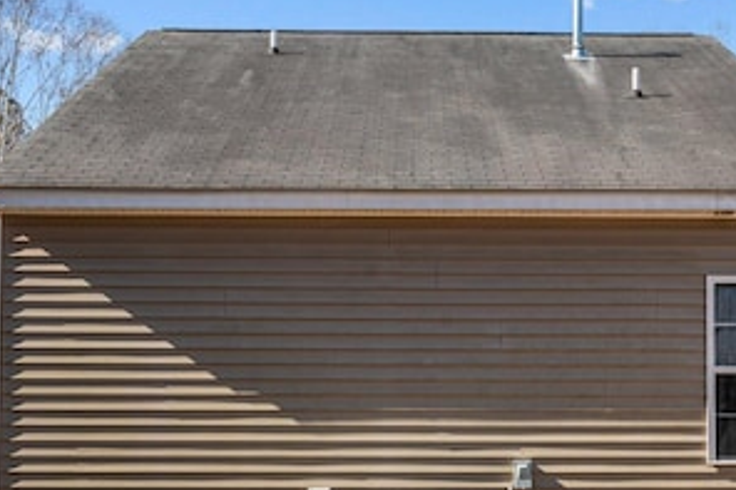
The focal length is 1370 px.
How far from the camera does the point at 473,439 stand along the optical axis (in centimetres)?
1010

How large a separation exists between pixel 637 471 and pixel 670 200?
2.01 m

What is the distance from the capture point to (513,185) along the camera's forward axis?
1003cm

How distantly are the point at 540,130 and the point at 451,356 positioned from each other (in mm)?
2293

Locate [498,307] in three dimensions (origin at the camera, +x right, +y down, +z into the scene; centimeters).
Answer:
(98, 47, 1022)

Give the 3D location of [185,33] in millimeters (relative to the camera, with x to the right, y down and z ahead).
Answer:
(-1861, -2159, 14165)

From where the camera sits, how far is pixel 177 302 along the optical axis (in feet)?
33.7

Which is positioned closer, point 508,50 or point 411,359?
point 411,359

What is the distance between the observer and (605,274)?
10.2 meters

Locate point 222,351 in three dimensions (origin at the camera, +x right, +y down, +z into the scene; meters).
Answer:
(-1.08, 0.79, 10.25)

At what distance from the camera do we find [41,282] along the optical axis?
10.3 metres

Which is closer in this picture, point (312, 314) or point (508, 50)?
point (312, 314)

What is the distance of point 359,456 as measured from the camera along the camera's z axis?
33.2ft

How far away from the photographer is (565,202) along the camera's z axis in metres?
10.0

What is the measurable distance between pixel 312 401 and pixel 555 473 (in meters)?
1.88

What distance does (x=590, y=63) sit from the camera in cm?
1330

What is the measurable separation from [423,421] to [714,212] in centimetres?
265

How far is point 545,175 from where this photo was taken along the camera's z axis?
1025 cm

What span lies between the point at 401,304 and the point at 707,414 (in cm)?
242

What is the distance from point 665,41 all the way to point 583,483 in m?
5.88
